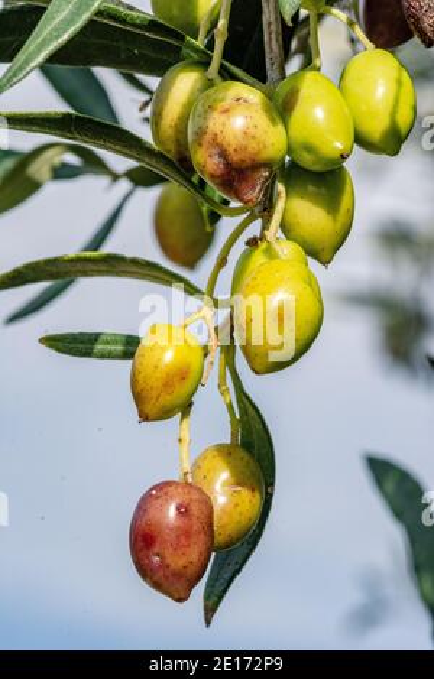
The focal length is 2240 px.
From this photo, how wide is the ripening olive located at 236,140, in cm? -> 2cm
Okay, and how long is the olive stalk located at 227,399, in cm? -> 2cm
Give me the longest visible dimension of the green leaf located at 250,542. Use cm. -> 5cm
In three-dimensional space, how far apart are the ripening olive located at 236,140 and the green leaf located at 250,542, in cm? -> 10cm
